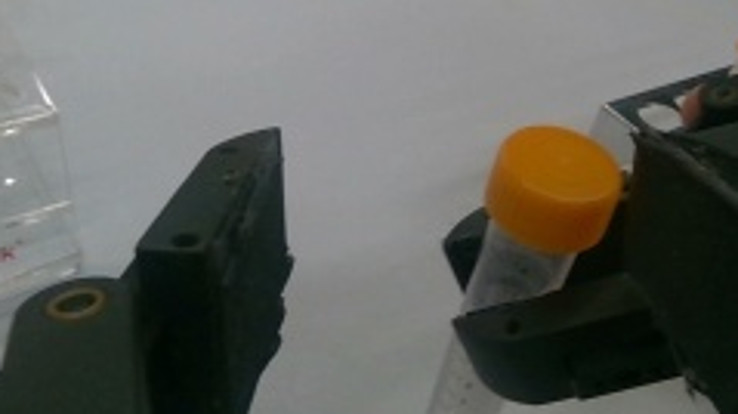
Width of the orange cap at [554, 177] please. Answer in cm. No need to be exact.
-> 2 centimeters
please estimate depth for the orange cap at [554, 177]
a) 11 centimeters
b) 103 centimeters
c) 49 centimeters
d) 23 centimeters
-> a
